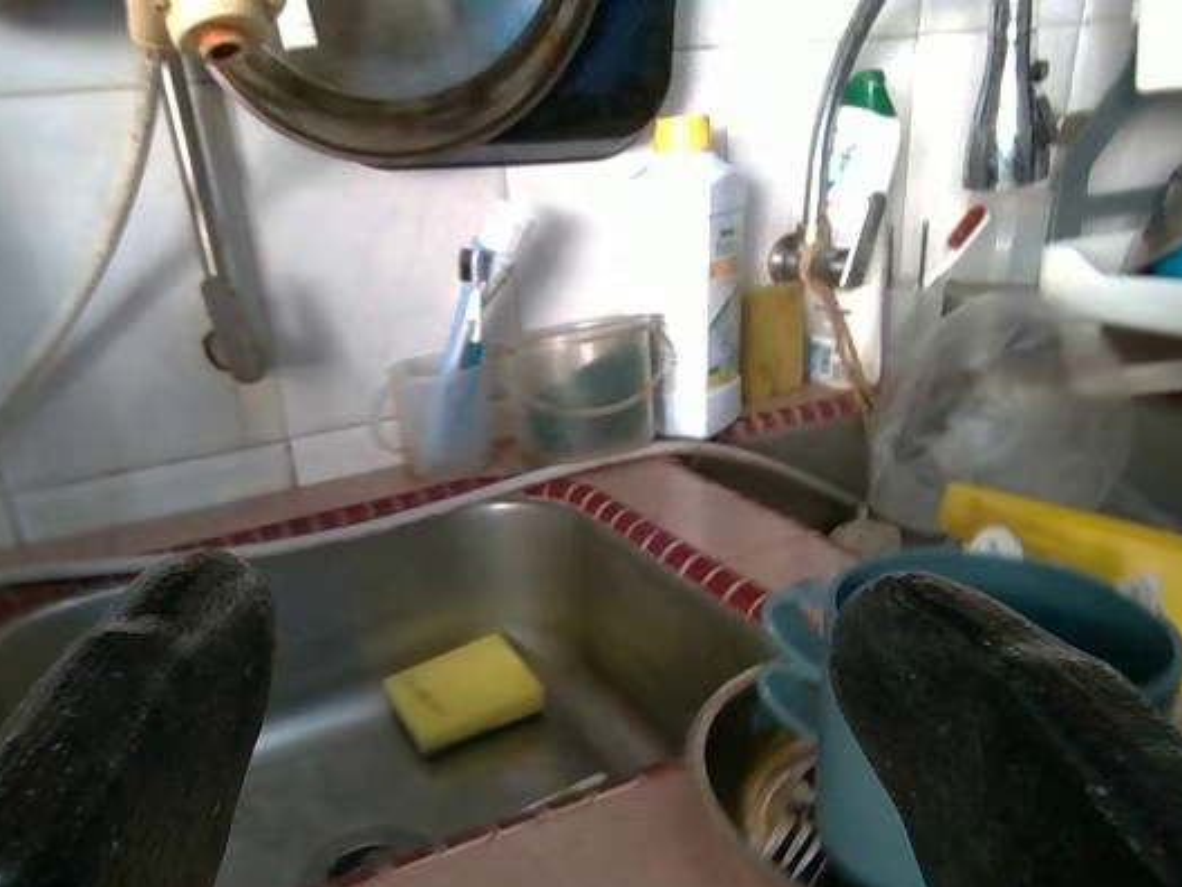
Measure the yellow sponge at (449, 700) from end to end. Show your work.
True size ≈ 9.5 cm
Opposite edges: (402, 720), (527, 667)
Apparent size = √((527 - 402)² + (720 - 667)²) = 136 px
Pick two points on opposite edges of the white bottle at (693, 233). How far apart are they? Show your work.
True size ≈ 22.1 cm
Opposite edges: (693, 115), (693, 435)
Apparent size = 435 - 115 = 320 px
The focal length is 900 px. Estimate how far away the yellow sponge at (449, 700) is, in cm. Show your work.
Depth = focal length · true size / apparent size = 900 · 9.5 / 136 = 62.9 cm
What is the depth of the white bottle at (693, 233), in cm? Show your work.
Depth = focal length · true size / apparent size = 900 · 22.1 / 320 = 62.2 cm
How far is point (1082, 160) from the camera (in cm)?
77.2
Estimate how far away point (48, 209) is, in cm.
53.9
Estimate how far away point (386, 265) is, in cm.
63.2
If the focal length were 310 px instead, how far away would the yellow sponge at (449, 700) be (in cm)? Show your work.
Depth = focal length · true size / apparent size = 310 · 9.5 / 136 = 21.7 cm
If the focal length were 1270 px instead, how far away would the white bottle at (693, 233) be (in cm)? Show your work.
Depth = focal length · true size / apparent size = 1270 · 22.1 / 320 = 87.7 cm
